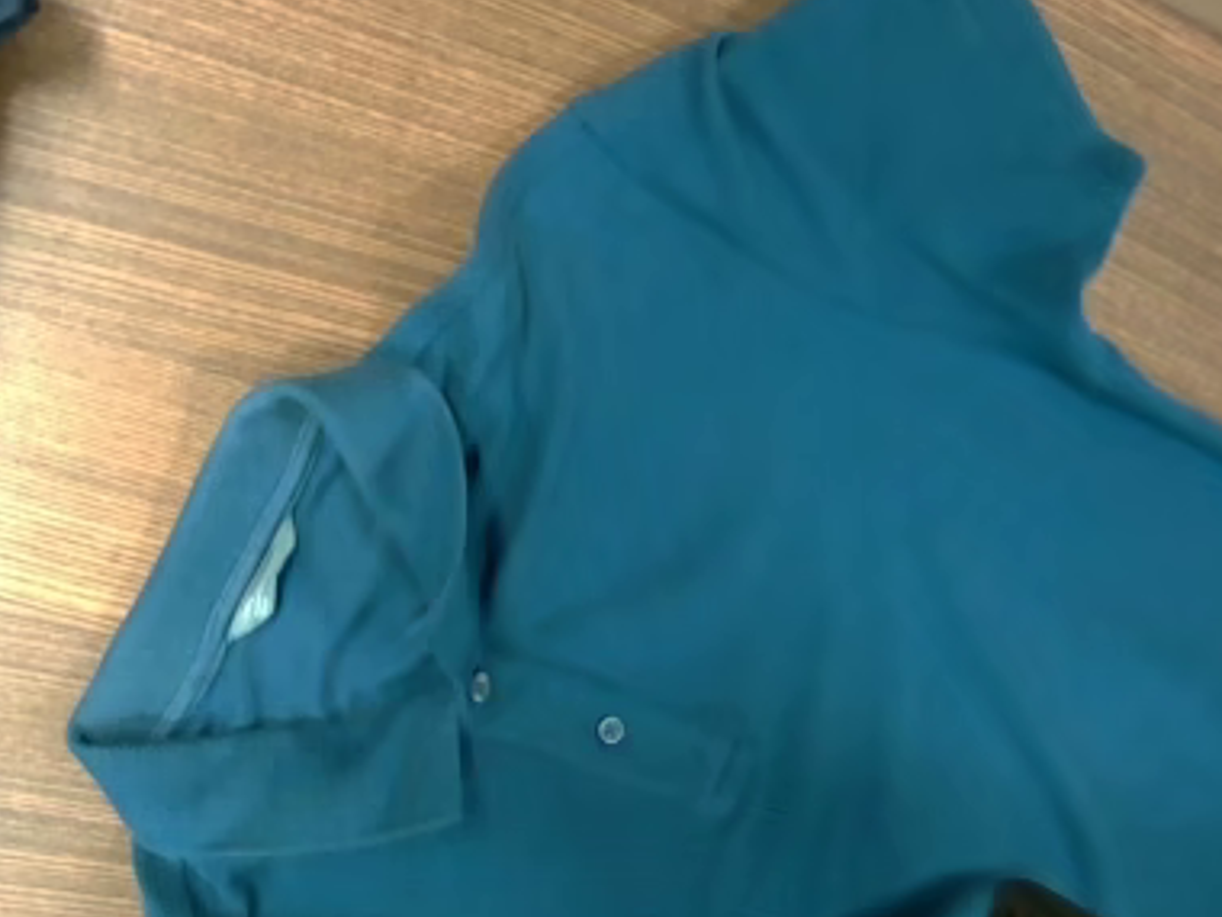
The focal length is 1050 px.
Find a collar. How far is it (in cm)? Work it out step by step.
Location: (226, 783)
Opposite edges: (274, 387), (274, 854)
Span in the image = 854 − 387 = 467 px
Actual span ≈ 17.4 cm
Depth = focal length × actual span ÷ span in the image = 1050 × 17.4 ÷ 467 = 39.1 cm
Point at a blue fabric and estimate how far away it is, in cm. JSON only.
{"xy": [924, 635], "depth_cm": 45.9}
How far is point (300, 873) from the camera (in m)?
0.401
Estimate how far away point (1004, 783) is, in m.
0.475
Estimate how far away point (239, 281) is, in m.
0.380
